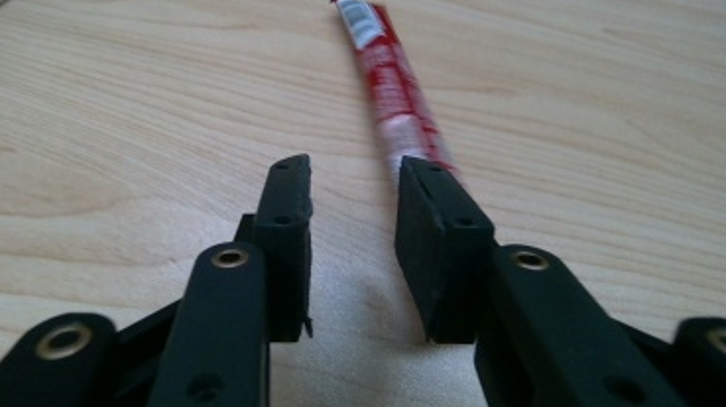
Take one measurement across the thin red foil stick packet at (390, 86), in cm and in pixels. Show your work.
Real size ≈ 1.9 cm
Edge pixels: (368, 95), (414, 77)
Apparent size = sqrt((414 - 368)^2 + (95 - 77)^2) = 49 px
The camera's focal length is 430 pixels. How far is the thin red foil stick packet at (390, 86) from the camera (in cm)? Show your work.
Distance from the camera = focal length * real size / apparent size = 430 * 1.9 / 49 = 16.7 cm
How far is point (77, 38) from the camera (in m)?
0.18
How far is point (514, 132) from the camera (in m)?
0.16
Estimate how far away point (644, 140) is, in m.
0.16
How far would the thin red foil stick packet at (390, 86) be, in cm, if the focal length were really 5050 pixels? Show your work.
Distance from the camera = focal length * real size / apparent size = 5050 * 1.9 / 49 = 195.8 cm
